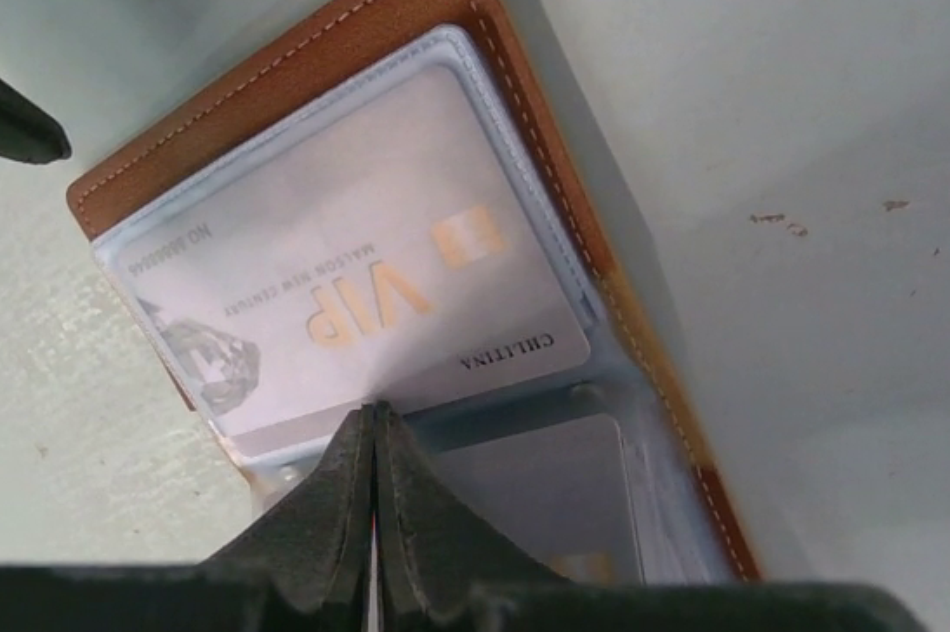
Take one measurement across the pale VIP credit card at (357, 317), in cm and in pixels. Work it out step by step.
Real size ≈ 5.2 cm
Edge pixels: (275, 156), (405, 411)
Size in pixels = √((405 − 275)² + (411 − 156)²) = 286 px
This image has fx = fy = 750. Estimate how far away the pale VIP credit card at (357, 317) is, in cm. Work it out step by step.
Distance = focal length × real size / size in pixels = 750 × 5.2 / 286 = 13.6 cm
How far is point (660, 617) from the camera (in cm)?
3.2
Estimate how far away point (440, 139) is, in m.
0.116
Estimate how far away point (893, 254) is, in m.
0.109
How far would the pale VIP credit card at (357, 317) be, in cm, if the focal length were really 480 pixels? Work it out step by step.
Distance = focal length × real size / size in pixels = 480 × 5.2 / 286 = 8.7 cm
